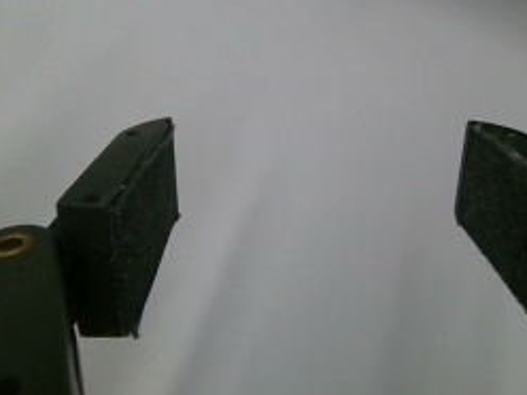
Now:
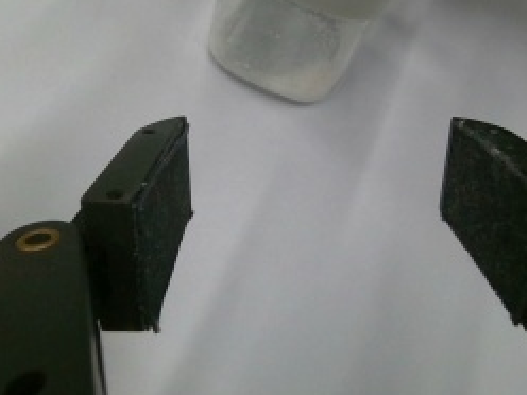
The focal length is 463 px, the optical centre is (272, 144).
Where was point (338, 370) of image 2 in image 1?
out of view
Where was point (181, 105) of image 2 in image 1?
hidden
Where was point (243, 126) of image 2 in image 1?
[204, 158]
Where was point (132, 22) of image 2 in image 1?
[77, 50]
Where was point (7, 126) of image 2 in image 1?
out of view
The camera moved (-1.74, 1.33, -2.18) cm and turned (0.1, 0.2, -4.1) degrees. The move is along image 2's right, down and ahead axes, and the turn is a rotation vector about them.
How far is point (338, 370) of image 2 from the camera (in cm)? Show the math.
In image 1: out of view, so can't triangulate
Depth by eye: about 18.6 cm
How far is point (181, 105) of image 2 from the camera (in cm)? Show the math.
In image 1: hidden, so can't triangulate
Depth by eye: about 22.5 cm
